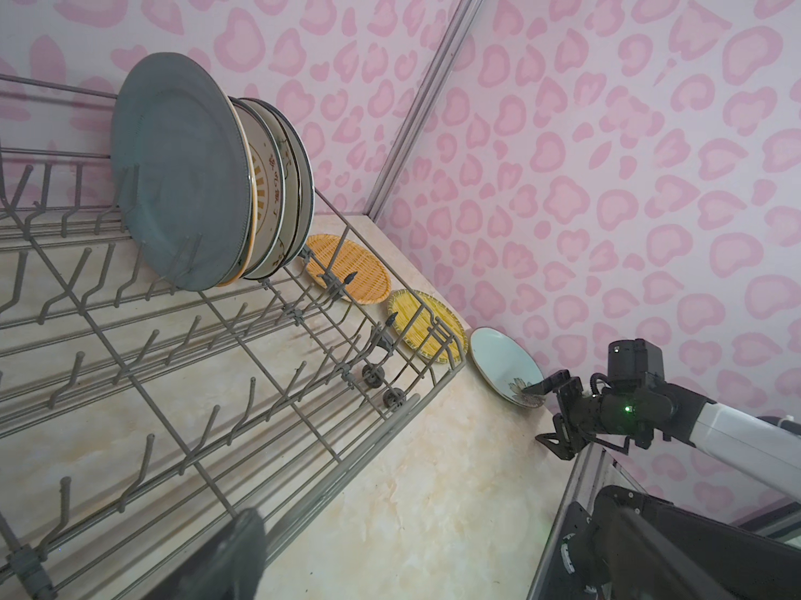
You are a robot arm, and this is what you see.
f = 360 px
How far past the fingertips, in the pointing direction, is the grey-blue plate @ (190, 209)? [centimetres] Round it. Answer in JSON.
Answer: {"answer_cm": 35}
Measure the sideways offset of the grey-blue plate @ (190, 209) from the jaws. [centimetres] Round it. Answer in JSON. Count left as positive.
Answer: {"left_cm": 26}
